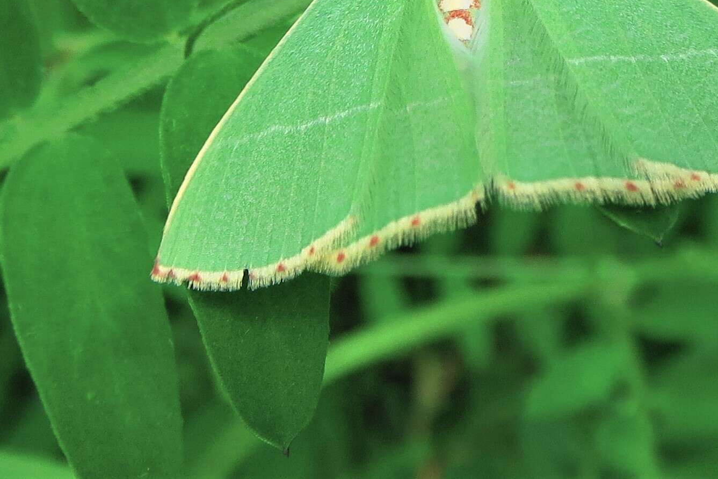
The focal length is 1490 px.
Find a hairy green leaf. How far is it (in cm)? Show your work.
Position in the image: (246, 319)
Endpoints: (193, 58), (288, 442)
Size in the image = sqrt((288 - 193)^2 + (442 - 58)^2) = 396 px
Physical size: about 1.2 cm
Depth = focal length * physical size / size in the image = 1490 * 1.2 / 396 = 4.5 cm
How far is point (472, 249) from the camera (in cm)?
8.0
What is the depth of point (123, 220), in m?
0.049
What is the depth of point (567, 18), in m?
0.049
